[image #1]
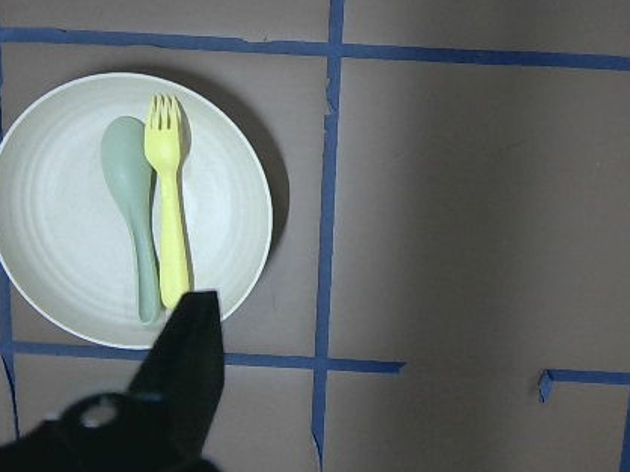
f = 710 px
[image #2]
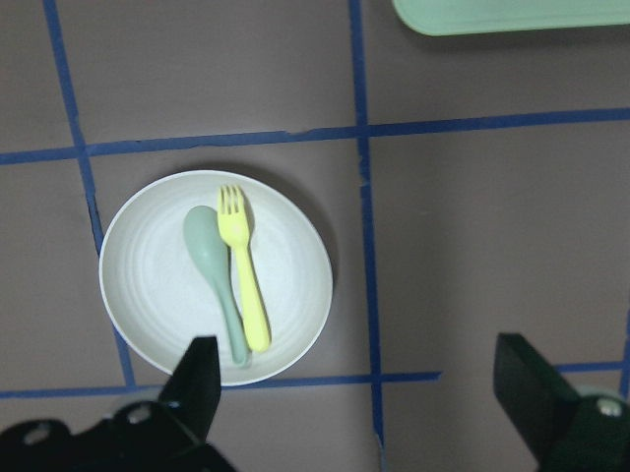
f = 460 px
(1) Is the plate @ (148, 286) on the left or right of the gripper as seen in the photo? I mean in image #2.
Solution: left
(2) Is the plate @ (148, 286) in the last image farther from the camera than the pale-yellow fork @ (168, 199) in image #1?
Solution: no
